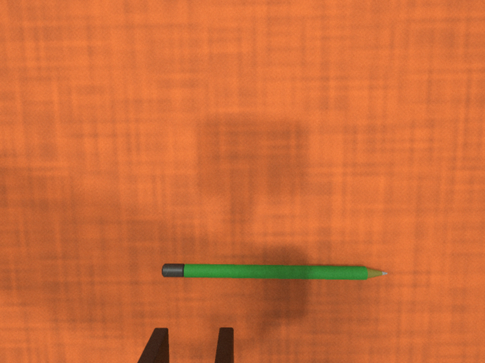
left or right to line up w/ the pen seen at [269, 271]?
Options: left | right
right
You're looking through the wrist camera. How would you move to aim straight at the surface at [291, 155]?
Options: right: 4 cm and down: 7 cm | left: 4 cm and down: 7 cm | left: 4 cm and up: 7 cm | right: 4 cm and up: 7 cm
right: 4 cm and up: 7 cm
In the gripper's frame, where vertically is the surface at [74, 5] compared with the gripper's line of pointing?
Options: down: 15 cm | up: 15 cm
up: 15 cm
Based on this wrist cam shot, is the surface at [74, 5] left of where the TCP is now?
Options: No | Yes
Yes
Give the straight-line distance between the surface at [424, 191] and the tool tip.
Options: 5 cm | 7 cm | 11 cm | 16 cm
16 cm
Depth reading at the pen seen at [269, 271]?
Options: 18 cm | 9 cm
18 cm
